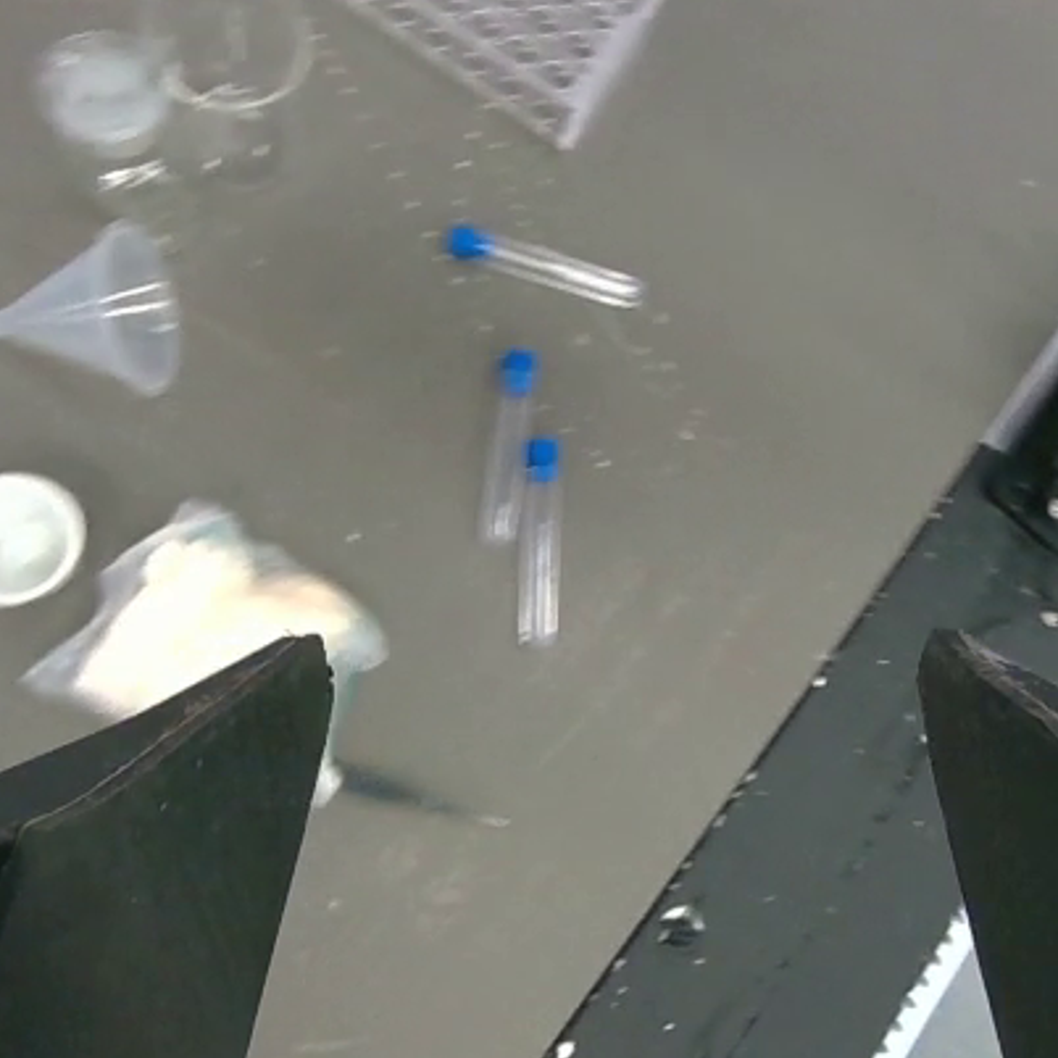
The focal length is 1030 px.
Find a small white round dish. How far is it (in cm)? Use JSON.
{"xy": [6, 538], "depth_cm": 35.3}
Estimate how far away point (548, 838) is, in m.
0.42
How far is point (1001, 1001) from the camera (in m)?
0.12
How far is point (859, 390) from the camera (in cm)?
49.5
